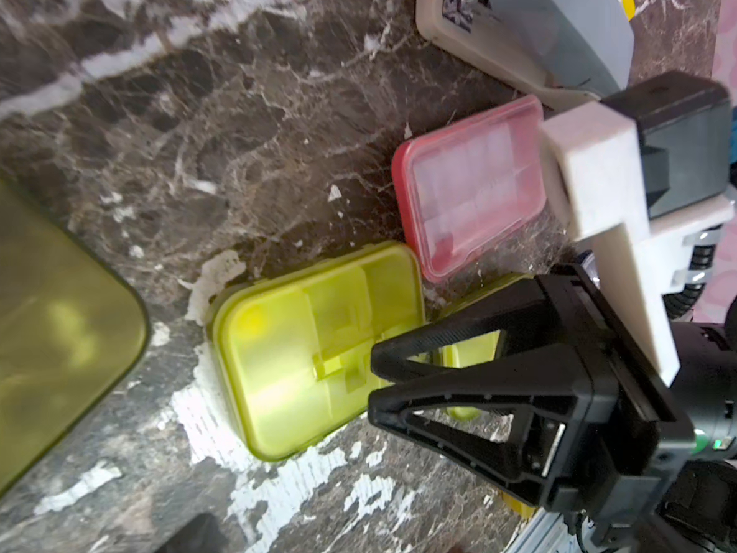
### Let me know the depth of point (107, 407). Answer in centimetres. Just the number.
15.4

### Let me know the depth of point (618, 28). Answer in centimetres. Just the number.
21.2

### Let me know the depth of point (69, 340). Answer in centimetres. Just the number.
14.5

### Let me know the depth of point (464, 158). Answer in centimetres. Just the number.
20.6

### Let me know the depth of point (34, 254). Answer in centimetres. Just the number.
13.7

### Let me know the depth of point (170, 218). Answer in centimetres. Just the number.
15.6

